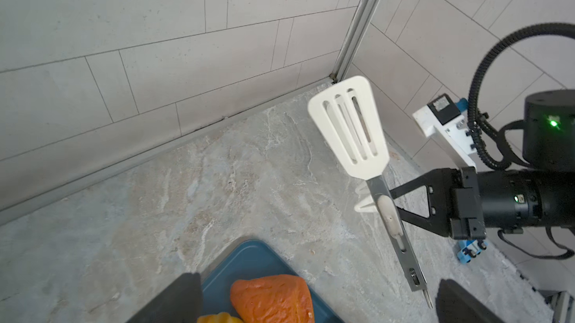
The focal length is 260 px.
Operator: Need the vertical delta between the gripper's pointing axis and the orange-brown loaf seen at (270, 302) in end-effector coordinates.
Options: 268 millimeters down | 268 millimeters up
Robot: 268 millimeters down
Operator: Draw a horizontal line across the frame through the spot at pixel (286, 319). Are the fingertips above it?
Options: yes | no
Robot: yes
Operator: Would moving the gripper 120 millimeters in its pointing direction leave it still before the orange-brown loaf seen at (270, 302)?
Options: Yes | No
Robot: Yes
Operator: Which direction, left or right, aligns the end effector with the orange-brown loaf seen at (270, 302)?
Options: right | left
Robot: left
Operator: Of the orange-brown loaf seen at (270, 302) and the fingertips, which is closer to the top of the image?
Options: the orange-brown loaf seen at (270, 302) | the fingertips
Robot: the fingertips
